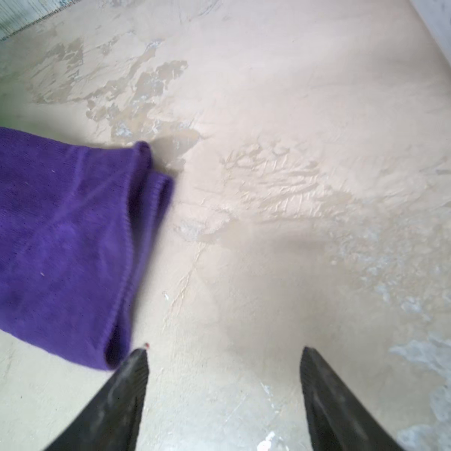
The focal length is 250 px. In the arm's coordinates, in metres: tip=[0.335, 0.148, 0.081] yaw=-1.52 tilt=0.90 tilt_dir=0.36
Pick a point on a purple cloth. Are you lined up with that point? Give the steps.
Purple cloth: at (14, 223)
Going straight down, the gripper lands at: (261, 352)
Gap right in the image: about -0.217 m
Gap up in the image: about 0.099 m
Image right, in the arm's axes = (cos(yaw), sin(yaw)) = (cos(-1.52), sin(-1.52)) = (0.051, -0.999)
Image up, in the arm's axes = (-sin(yaw), cos(yaw)) = (0.999, 0.051)
Move = gap right * image right + gap up * image up = -0.217 * (0.051, -0.999) + 0.099 * (0.999, 0.051) = (0.088, 0.222) m
Goal = tip + move = (0.335, 0.148) + (0.088, 0.222) = (0.423, 0.370) m
Length of the move = sqrt(0.088^2 + 0.222^2) = 0.239 m
Lined up (within 0.02 m)? 0.239 >= 0.02, so no
